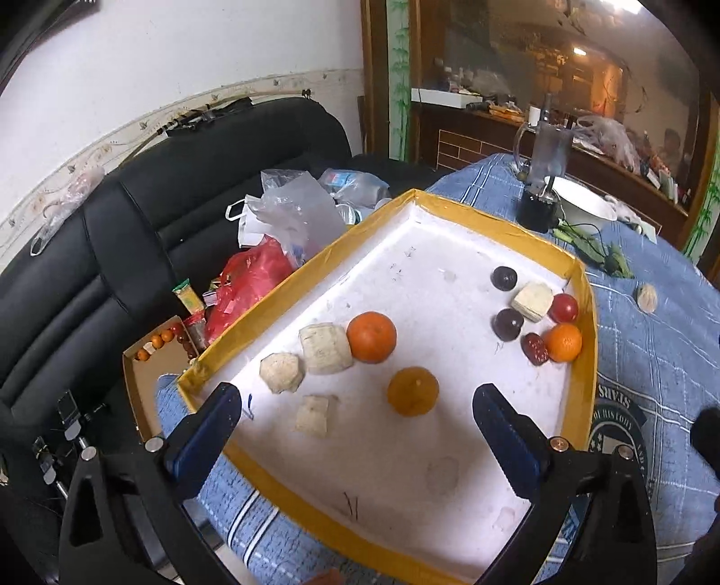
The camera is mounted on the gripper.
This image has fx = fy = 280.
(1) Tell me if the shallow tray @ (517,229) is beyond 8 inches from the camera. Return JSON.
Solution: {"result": true}
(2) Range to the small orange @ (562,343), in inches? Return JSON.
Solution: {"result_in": 7.1}
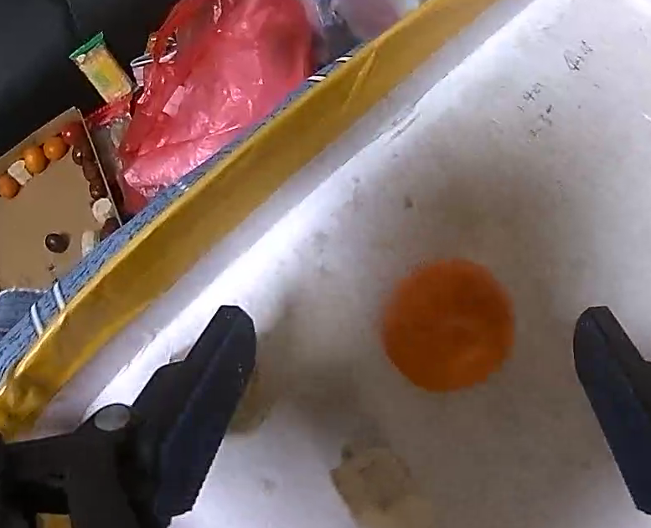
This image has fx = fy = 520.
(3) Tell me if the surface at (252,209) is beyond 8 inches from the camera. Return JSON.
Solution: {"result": false}
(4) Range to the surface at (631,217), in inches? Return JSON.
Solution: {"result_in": 6.1}
